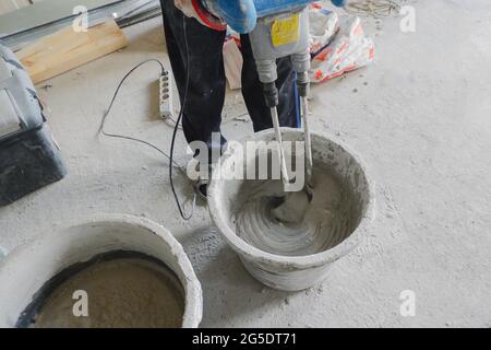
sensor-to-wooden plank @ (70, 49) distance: 2.5 m
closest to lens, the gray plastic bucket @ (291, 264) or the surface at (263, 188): the gray plastic bucket @ (291, 264)
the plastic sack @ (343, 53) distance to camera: 2.3 m
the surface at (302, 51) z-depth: 1.4 m
